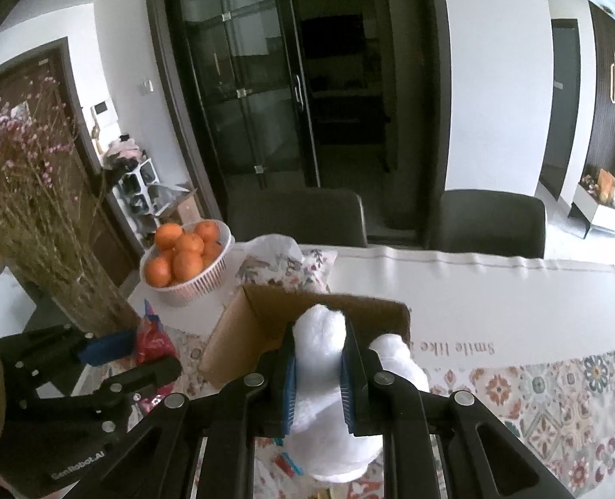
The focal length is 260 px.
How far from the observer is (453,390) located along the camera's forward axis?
12.83 inches

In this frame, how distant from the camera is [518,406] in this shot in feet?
0.87

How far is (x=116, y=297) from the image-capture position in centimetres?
38.7

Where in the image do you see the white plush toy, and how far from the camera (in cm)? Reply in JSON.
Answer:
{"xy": [334, 392], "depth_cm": 9.2}

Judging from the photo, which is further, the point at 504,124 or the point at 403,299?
the point at 504,124

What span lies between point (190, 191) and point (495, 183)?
189.1cm

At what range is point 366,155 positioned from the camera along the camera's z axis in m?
1.51

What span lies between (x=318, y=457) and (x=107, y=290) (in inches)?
18.05

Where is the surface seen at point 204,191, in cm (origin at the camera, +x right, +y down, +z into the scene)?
(-71.3, -40.8, 169.9)

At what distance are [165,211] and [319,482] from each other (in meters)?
1.74

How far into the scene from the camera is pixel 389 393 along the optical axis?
66 millimetres

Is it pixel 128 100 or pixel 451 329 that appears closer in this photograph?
pixel 451 329

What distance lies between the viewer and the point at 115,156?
1.36 m

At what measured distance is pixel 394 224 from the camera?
69.43 inches

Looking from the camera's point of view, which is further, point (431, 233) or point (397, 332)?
point (431, 233)

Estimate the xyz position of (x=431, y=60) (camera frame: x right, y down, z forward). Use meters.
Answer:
(0.614, -0.969, 0.966)

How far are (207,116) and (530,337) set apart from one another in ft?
5.97

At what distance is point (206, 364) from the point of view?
0.28m
